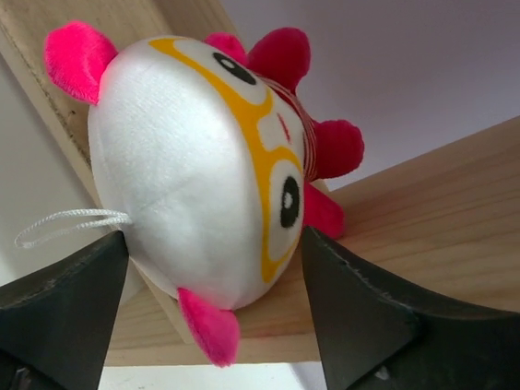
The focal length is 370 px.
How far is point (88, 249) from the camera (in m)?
0.12
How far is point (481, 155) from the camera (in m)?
0.20
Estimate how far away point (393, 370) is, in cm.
6.8
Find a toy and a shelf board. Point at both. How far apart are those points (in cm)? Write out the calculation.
Toy: at (203, 150), depth ≈ 13.1 cm
Shelf board: at (432, 218), depth ≈ 16.9 cm
Gap across the image ≈ 10.8 cm
Depth gap = 16.9 − 13.1 = 3.8 cm
Total distance = √(gap across the image² + depth gap²) = √(10.8² + 3.8²) = 11.4 cm
